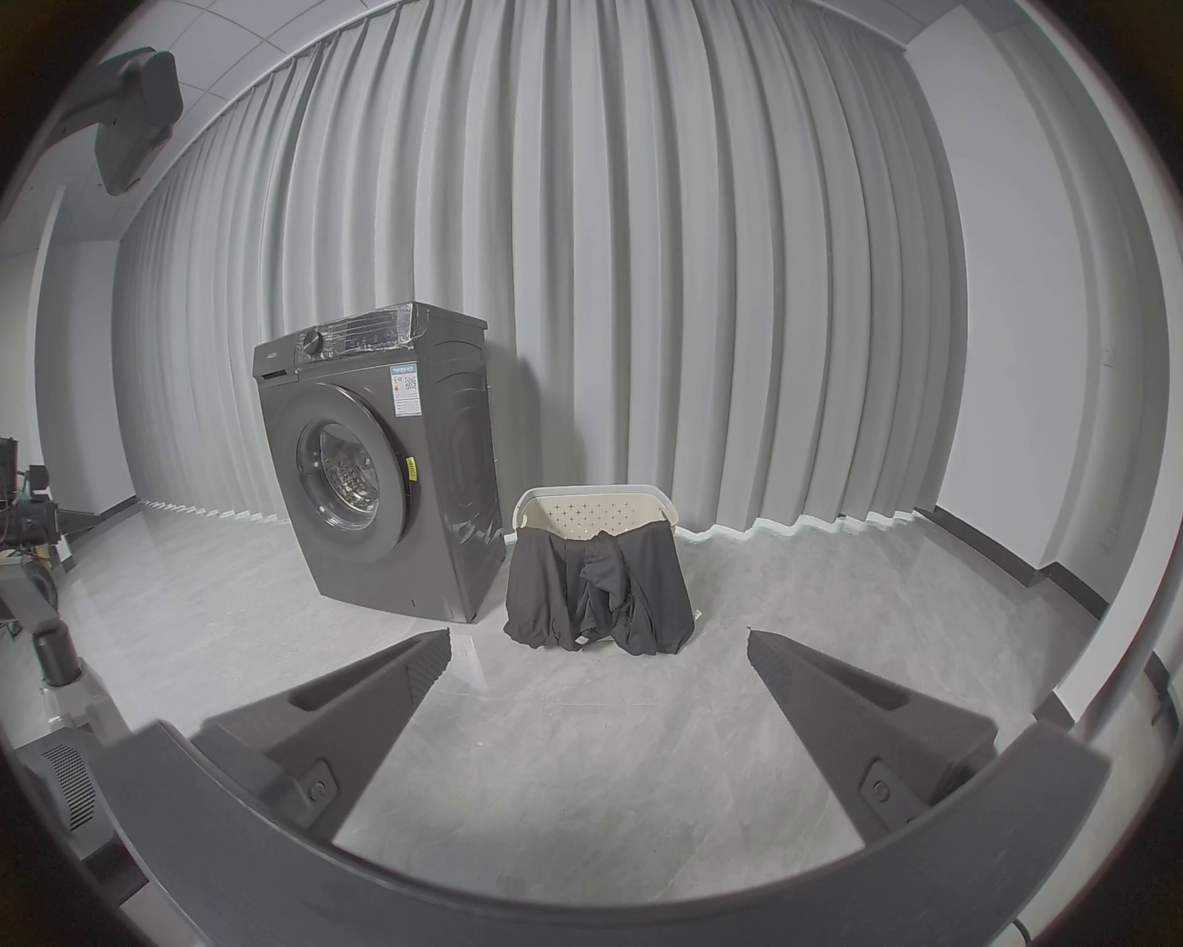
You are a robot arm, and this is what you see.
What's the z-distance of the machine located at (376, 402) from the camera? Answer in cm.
62.5 centimetres.

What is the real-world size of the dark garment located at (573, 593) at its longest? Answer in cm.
40.2 centimetres.

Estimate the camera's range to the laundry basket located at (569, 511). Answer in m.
0.920 metres.

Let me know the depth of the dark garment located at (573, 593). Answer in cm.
68.1 centimetres.

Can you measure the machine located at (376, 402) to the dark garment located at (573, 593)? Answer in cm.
61.2 centimetres.

